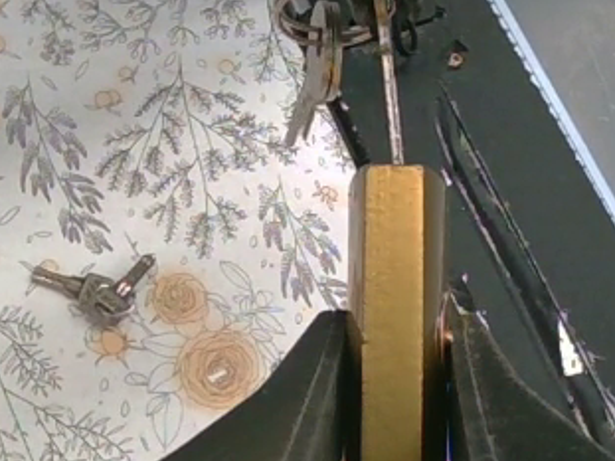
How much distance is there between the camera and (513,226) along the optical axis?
1.543 feet

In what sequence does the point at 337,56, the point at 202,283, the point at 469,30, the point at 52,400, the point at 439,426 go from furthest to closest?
the point at 469,30
the point at 202,283
the point at 52,400
the point at 337,56
the point at 439,426

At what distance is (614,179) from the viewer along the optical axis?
48.9cm

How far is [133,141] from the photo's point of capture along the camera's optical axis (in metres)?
0.469

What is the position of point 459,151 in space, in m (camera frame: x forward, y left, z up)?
(0.486, -0.089, 0.046)

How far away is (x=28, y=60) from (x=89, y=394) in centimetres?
18.8

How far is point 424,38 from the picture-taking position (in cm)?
50.9

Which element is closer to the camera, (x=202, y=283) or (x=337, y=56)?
(x=337, y=56)

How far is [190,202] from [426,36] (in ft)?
0.575

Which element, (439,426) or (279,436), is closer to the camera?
(279,436)

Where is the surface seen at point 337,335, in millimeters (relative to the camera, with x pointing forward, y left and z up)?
(130, -5, -16)

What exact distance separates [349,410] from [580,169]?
401 mm

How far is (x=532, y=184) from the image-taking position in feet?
1.573

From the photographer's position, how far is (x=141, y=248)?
447mm

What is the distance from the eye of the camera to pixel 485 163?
48.1 cm

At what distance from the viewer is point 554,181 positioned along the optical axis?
482 mm

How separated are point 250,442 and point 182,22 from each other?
43.8 cm

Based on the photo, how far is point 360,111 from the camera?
19.23 inches

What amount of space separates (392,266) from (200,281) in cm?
33.2

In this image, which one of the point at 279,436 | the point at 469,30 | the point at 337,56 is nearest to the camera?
the point at 279,436

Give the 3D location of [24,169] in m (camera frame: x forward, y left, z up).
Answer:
(0.457, 0.143, 0.032)

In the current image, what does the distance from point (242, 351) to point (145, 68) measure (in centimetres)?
17.0

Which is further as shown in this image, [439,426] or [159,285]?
[159,285]
